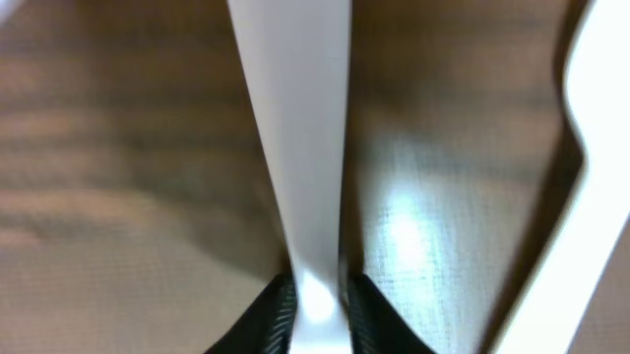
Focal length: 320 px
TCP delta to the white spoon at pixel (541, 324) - right 74 mm, down 16 mm and forward 0 mm
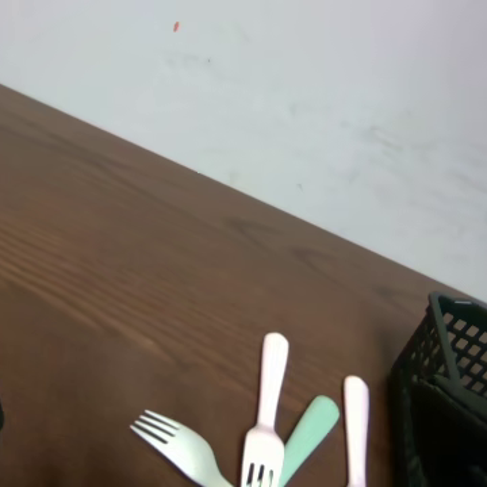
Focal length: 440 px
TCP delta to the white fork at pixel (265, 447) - right 45 mm, down 185 mm and forward 138 mm
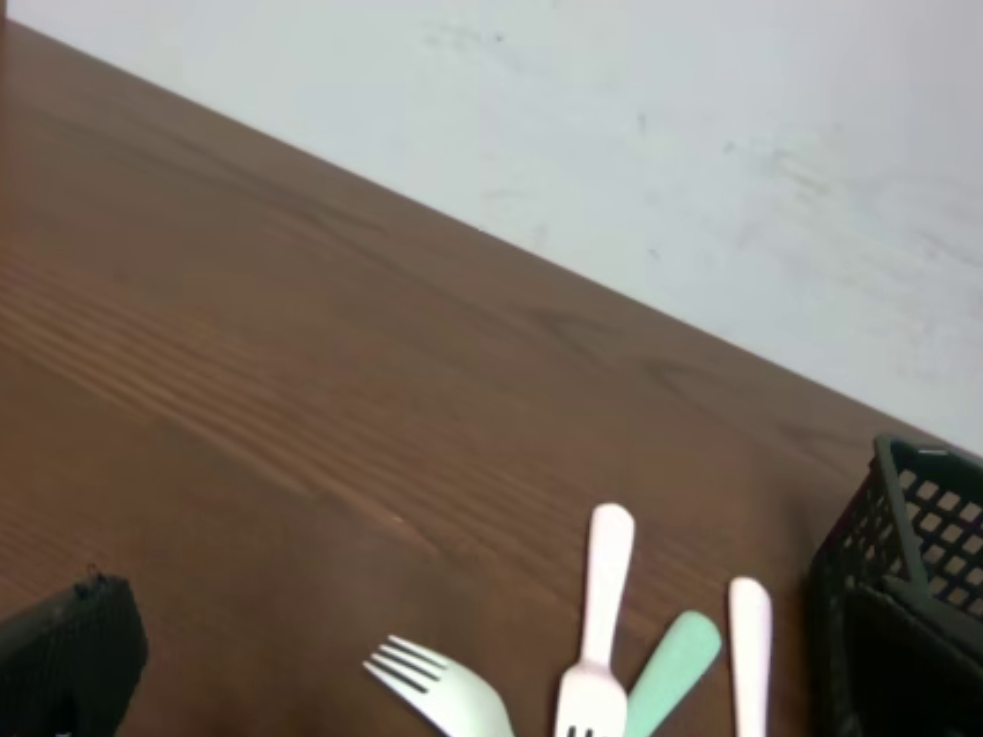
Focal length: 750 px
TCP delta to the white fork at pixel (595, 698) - right 45 mm, down 185 mm and forward 138 mm
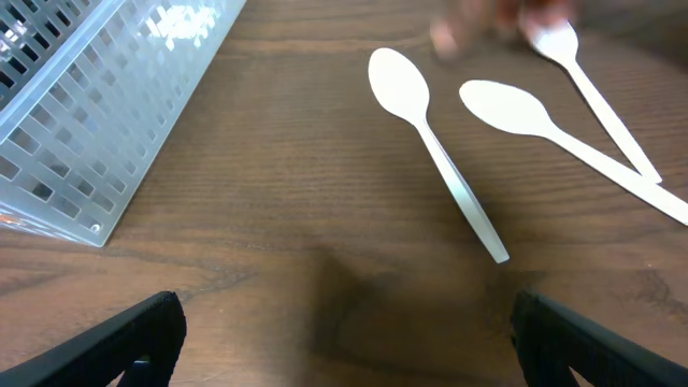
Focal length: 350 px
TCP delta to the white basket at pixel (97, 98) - left 134 mm, up 39 mm and forward 121 mm
